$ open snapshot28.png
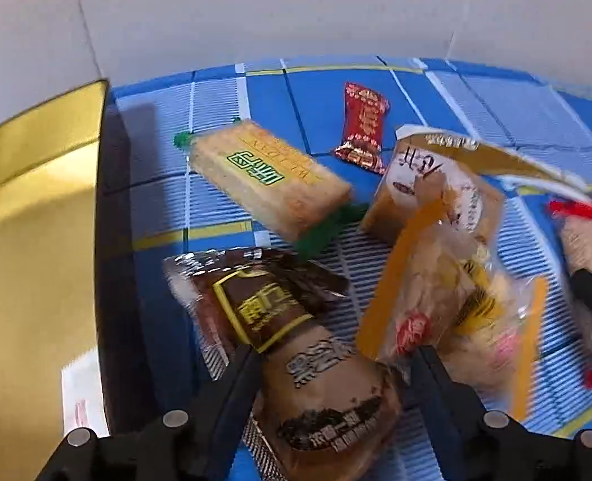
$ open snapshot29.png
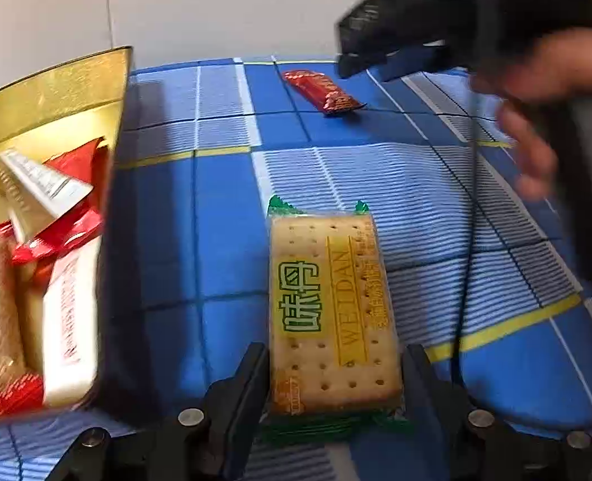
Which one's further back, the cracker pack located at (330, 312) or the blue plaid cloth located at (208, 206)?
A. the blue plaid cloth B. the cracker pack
A. the blue plaid cloth
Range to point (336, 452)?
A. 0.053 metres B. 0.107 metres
B. 0.107 metres
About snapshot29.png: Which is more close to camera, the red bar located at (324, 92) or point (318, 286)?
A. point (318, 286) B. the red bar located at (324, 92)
A. point (318, 286)
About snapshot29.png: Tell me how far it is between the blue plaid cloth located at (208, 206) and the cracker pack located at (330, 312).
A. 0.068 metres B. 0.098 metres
B. 0.098 metres
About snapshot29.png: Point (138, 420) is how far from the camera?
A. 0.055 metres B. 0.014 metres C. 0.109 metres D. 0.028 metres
C. 0.109 metres
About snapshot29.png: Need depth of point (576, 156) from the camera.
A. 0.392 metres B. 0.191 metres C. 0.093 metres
C. 0.093 metres
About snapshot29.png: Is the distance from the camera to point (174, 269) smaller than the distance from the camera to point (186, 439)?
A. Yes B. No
B. No
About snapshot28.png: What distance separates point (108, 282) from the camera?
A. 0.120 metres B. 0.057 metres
A. 0.120 metres
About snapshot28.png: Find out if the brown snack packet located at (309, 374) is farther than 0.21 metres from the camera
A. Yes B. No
B. No
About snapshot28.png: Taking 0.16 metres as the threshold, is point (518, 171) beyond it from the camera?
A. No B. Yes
B. Yes
